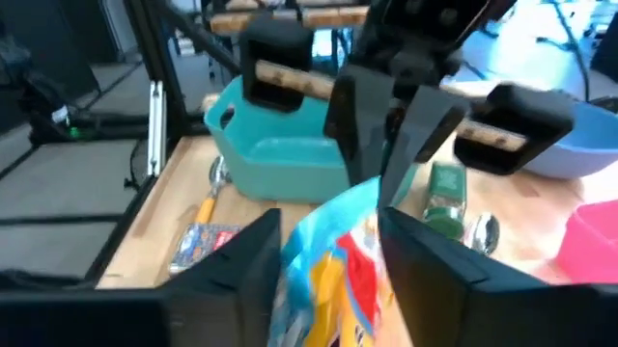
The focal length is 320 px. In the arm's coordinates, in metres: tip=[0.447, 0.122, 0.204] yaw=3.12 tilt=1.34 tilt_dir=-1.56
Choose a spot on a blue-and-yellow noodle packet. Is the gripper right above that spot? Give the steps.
Blue-and-yellow noodle packet: at (333, 289)
Spot straight below the gripper: (337, 225)
Gap right in the picture ≈ -0.004 m
Gap up in the picture ≈ -0.022 m
Picture right, in the arm's axes = (cos(yaw), sin(yaw)) = (cos(3.12), sin(3.12)) = (-1.000, 0.022)
Picture up, in the arm's axes = (-sin(yaw), cos(yaw)) = (-0.022, -1.000)
Move = gap right × picture right + gap up × picture up = -0.004 × (-1.000, 0.022) + (-0.022) × (-0.022, -1.000) = (0.004, 0.022) m
Goal = tip + move = (0.447, 0.122) + (0.004, 0.022) = (0.451, 0.144) m
Distance to move = √(0.004² + 0.022²) = 0.022 m
Lined up (within 0.02 m)? 0.022 ≥ 0.02, so no
